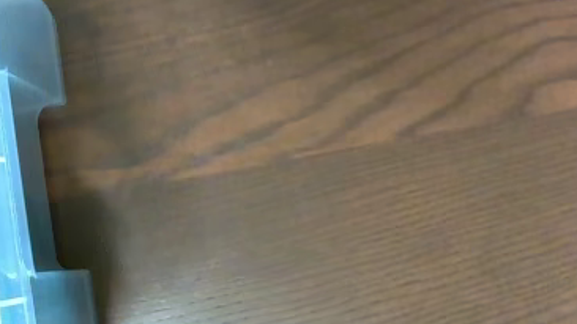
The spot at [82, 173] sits 0.306 metres from the camera.
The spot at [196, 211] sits 0.309 metres from the camera.
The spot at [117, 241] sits 0.303 metres from the camera.
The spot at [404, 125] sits 0.324 metres from the camera.
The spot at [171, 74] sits 0.317 metres from the camera.
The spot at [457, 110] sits 0.327 metres from the camera.
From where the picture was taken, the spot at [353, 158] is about 0.319 metres away.
